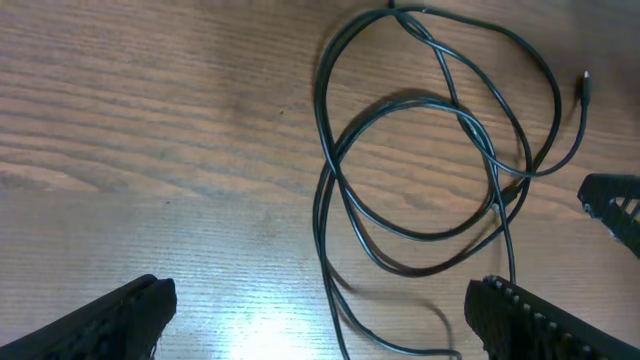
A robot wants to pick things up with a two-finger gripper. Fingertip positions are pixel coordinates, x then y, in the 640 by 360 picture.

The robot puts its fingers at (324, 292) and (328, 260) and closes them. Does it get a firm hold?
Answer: No

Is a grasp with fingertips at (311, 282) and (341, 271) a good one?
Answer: Yes

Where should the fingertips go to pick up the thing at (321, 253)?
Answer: [[307, 279], [343, 267]]

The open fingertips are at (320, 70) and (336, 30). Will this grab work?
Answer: No

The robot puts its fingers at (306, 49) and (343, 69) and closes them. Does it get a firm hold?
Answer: Yes

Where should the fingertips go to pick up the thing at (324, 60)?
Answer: [[314, 40], [344, 59]]

